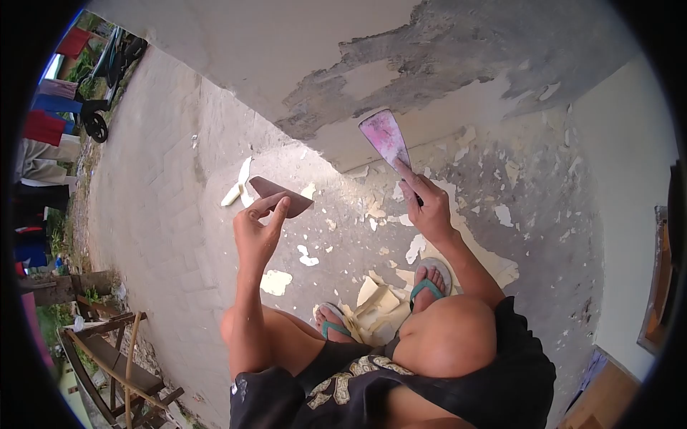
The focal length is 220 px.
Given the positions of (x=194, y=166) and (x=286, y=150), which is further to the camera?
(x=194, y=166)

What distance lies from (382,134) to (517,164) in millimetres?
473

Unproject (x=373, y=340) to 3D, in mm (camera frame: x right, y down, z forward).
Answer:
(69, 358, 557)

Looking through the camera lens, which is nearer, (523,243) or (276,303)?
(523,243)

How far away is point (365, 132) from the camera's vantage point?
0.936ft

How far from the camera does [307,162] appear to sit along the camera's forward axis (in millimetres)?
669

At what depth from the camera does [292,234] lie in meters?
0.66

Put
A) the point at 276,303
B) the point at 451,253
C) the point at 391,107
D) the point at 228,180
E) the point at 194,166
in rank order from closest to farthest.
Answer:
the point at 391,107
the point at 451,253
the point at 276,303
the point at 228,180
the point at 194,166

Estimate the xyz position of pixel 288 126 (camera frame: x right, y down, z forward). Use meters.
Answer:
(-0.079, -0.115, 0.259)

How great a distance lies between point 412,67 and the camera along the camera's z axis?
202 mm

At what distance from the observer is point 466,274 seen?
12.71 inches

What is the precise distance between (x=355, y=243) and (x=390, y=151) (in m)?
0.36

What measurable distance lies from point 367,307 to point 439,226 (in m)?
0.37

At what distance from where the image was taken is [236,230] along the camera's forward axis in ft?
0.94

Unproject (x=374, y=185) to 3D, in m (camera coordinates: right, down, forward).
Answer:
(0.068, -0.082, 0.592)

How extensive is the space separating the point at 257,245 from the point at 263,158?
22.11 inches

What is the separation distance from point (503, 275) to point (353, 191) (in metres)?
0.50

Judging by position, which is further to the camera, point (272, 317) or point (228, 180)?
point (228, 180)

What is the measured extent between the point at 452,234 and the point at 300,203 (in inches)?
10.49

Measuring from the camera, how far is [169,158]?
0.92m

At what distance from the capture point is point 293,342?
33.8 cm

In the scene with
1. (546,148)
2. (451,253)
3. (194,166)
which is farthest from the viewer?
(194,166)

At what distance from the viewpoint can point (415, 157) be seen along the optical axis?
1.832 feet
